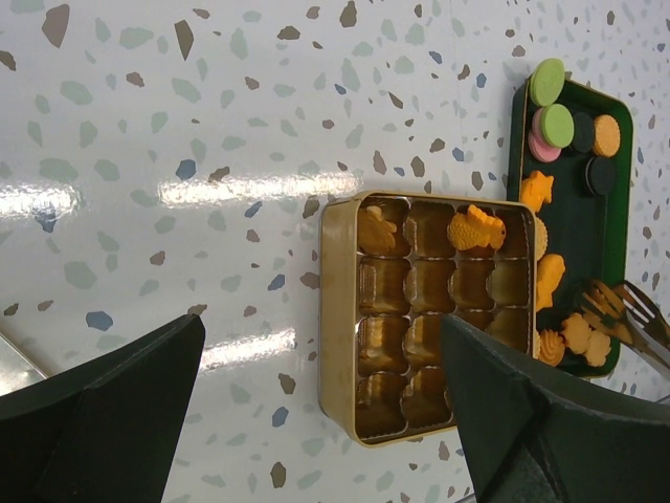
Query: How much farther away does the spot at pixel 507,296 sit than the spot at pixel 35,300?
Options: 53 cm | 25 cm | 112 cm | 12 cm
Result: 12 cm
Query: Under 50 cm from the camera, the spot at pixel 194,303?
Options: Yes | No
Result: Yes
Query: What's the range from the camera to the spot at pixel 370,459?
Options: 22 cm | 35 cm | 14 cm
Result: 35 cm
